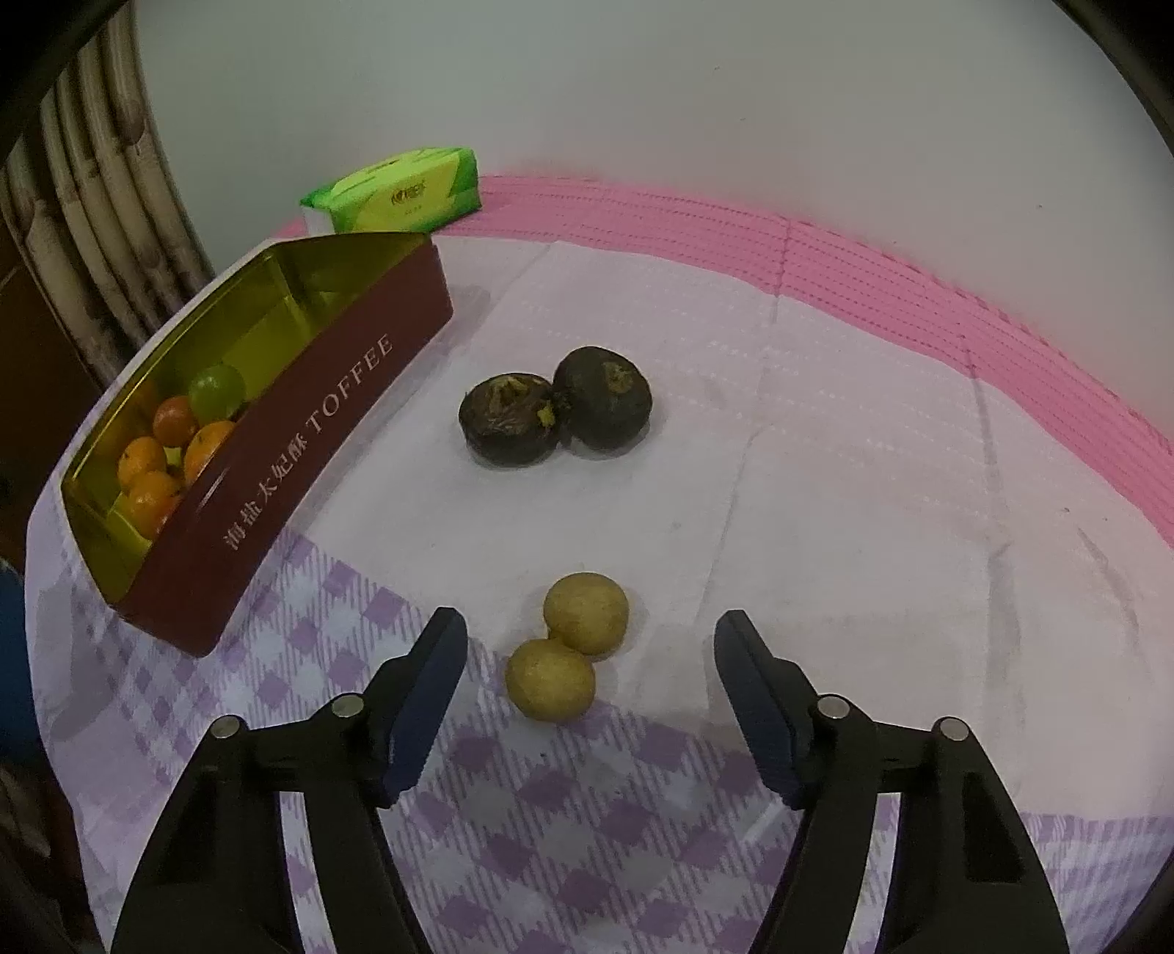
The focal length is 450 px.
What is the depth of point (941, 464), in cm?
17.0
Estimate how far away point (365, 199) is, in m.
0.250
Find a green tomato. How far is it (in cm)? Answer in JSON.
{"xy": [218, 389], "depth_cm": 18.2}
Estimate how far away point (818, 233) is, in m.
0.293
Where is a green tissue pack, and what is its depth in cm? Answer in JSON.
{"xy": [417, 190], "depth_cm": 27.7}
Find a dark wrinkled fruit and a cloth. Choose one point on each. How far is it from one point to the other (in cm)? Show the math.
Dark wrinkled fruit: at (507, 419), depth ~ 16.2 cm
Cloth: at (935, 514), depth ~ 15.6 cm
Gap in the image plane ~ 18.5 cm
Depth gap = 16.2 - 15.6 = 0.6 cm
Distance = sqrt(gap in the image plane**2 + depth gap**2) = sqrt(18.5**2 + 0.6**2) = 18.5 cm
